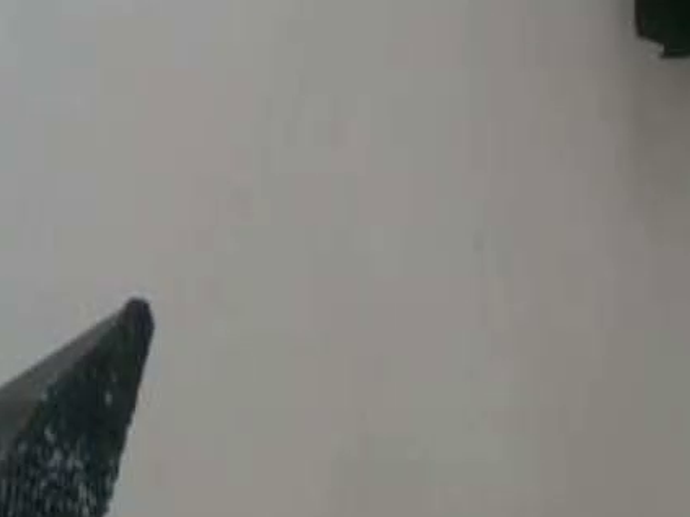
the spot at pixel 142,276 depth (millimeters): 540
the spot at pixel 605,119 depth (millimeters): 473
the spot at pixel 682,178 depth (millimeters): 477
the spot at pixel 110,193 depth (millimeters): 526
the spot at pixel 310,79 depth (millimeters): 488
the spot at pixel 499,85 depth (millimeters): 475
